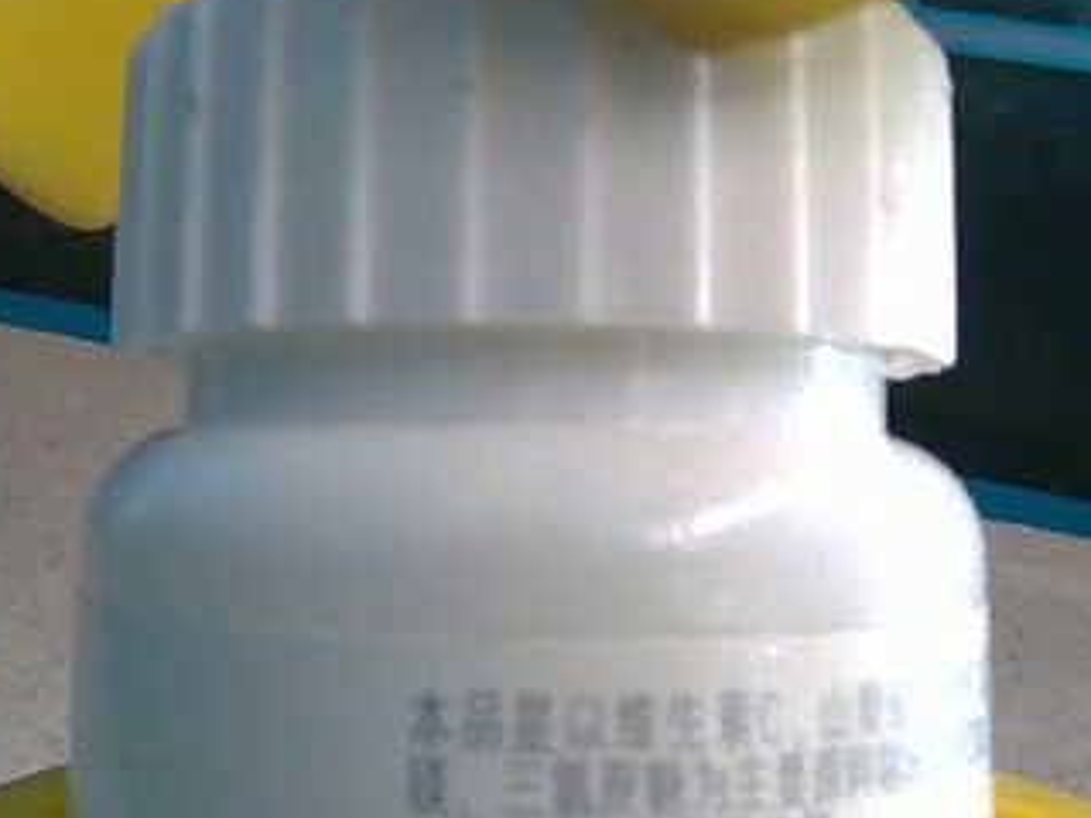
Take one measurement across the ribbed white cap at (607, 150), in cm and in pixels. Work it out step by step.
Physical span ≈ 3.6 cm
Edge pixels: (129, 131), (949, 164)
Apparent span = √((949 − 129)² + (164 − 131)²) = 821 px
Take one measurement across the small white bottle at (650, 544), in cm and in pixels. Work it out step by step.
Physical span ≈ 3.7 cm
Edge pixels: (90, 544), (979, 544)
Apparent span = 979 − 90 = 889 px
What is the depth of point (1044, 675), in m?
0.493
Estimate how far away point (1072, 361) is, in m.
0.637
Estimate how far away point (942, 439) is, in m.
0.665
